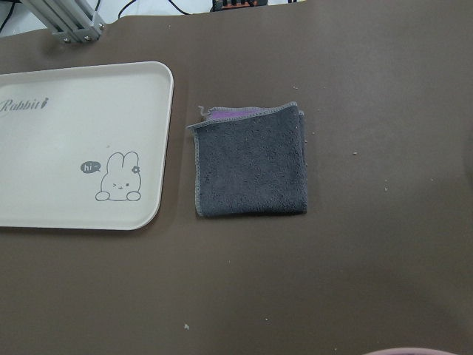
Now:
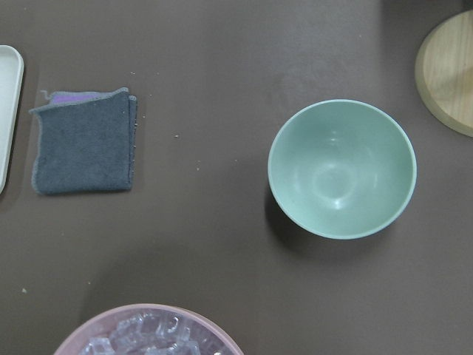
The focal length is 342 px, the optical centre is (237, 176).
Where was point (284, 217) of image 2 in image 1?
out of view
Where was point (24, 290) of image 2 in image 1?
[186, 326]
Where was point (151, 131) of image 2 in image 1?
[324, 148]
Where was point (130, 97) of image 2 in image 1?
[299, 112]
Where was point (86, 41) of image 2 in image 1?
[239, 57]
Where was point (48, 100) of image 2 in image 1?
[203, 117]
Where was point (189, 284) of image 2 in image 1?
[394, 323]
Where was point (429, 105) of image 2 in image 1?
out of view
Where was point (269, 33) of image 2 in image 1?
[449, 44]
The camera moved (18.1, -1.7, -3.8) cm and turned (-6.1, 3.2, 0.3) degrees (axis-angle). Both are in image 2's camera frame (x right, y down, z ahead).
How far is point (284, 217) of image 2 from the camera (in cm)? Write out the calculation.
In image 1: out of view, so can't triangulate
Depth by eye ~ 37.4 cm
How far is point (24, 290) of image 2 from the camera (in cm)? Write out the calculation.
In image 1: (186, 326)
Lens distortion: small
Corrected for the turn = (186, 326) rotated by (6.1, -3.2, -0.3) degrees = (169, 286)
Shift in x = 169 - 24 = 145 px
Pixels from centre = 169 - 237 = -68 px
Depth = (focal length * move right - pixels from centre * move ahead) / shift = (342 * 18.1 - (-68) * (-3.8)) / 145 = (6190.2 - 258.4) / 145 = 5931.8 / 145 = 40.9 cm
